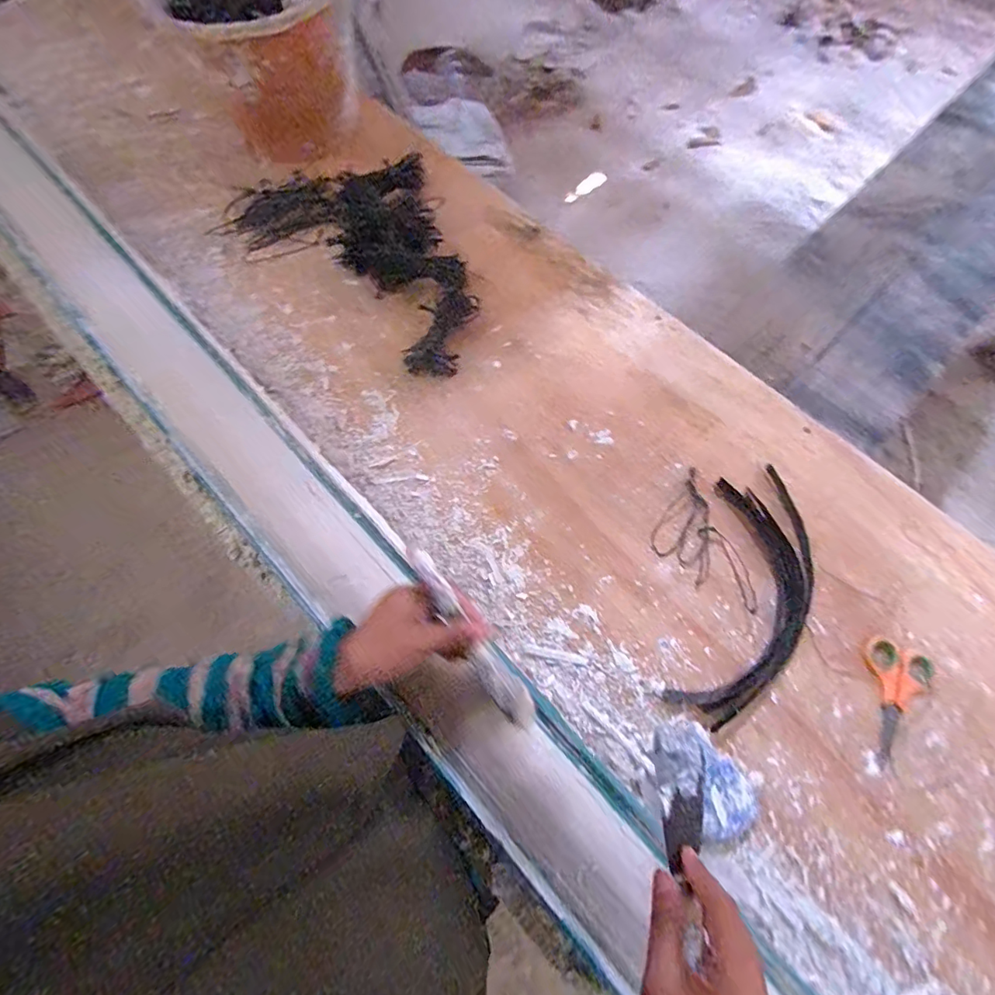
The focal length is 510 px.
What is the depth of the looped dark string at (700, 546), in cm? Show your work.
Endpoints: (684, 474), (756, 614)
Real span ≈ 17.4 cm
Span in pixels = sqrt((756 - 684)^2 + (614 - 474)^2) = 157 px
Depth = focal length * real span / span in pixels = 510 * 17.4 / 157 = 56.5 cm
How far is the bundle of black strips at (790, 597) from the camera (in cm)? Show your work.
Endpoints: (775, 467), (709, 729)
Real span ≈ 28.6 cm
Span in pixels = sqrt((775 - 709)^2 + (729 - 467)^2) = 270 px
Depth = focal length * real span / span in pixels = 510 * 28.6 / 270 = 54.0 cm
